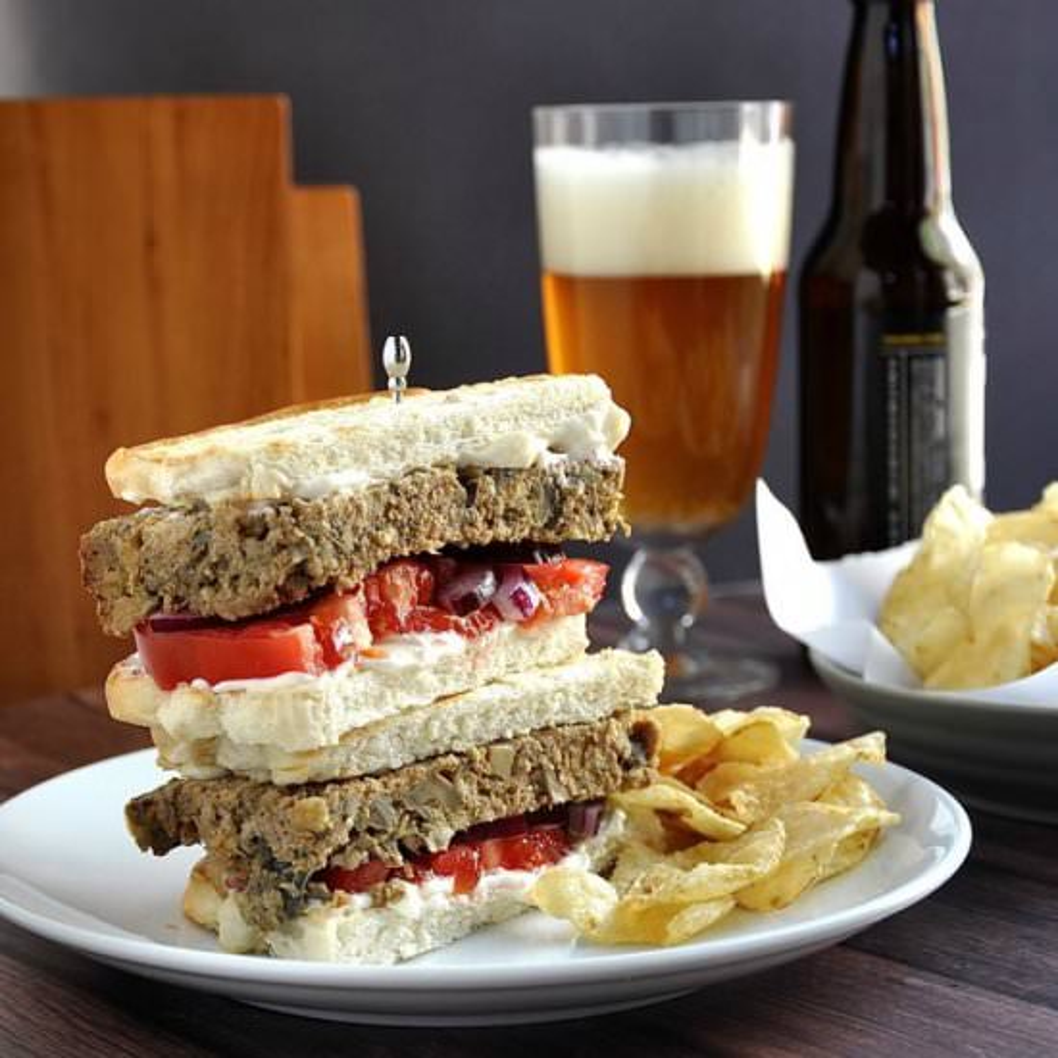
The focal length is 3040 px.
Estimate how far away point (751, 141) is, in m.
0.938
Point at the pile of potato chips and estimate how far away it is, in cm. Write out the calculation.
Location: (726, 830)
Edges: (553, 914), (883, 745)
Span in pixels = sqrt((883 - 553)^2 + (914 - 745)^2) = 371 px
Actual span ≈ 8.4 cm
Distance = focal length * actual span / span in pixels = 3040 * 8.4 / 371 = 68.8 cm
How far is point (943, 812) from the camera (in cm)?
68.7
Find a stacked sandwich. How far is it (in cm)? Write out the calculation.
Location: (376, 658)
Edges: (312, 953), (433, 393)
Span in pixels = sqrt((433 - 312)^2 + (953 - 393)^2) = 573 px
Actual span ≈ 12.5 cm
Distance = focal length * actual span / span in pixels = 3040 * 12.5 / 573 = 66.3 cm
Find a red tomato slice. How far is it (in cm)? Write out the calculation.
Location: (227, 653)
Edges: (141, 656), (320, 649)
Span in pixels = sqrt((320 - 141)^2 + (656 - 649)^2) = 179 px
Actual span ≈ 3.8 cm
Distance = focal length * actual span / span in pixels = 3040 * 3.8 / 179 = 64.5 cm
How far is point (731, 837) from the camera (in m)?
0.687
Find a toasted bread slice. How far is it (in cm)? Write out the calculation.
Location: (393, 728)
Edges: (158, 747), (658, 689)
Span in pixels = sqrt((658 - 158)^2 + (747 - 689)^2) = 503 px
Actual span ≈ 11.1 cm
Distance = focal length * actual span / span in pixels = 3040 * 11.1 / 503 = 67.1 cm
